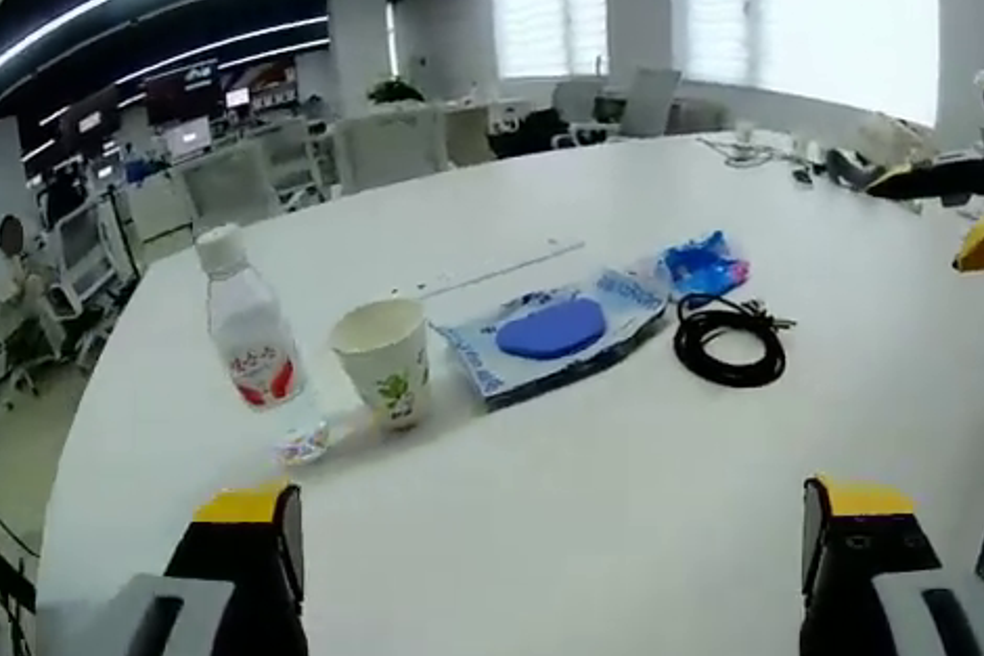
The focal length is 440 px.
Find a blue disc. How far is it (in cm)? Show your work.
Pixel: (566, 328)
Edge pixels: (503, 349), (604, 315)
Size in the image = √((604 - 503)² + (349 - 315)²) = 107 px
Physical size ≈ 10.3 cm
Depth = focal length · physical size / size in the image = 440 · 10.3 / 107 = 42.4 cm
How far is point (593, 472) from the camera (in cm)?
28.0
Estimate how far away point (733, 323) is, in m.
0.415
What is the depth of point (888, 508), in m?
0.069
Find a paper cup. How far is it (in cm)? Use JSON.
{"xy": [398, 372], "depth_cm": 29.3}
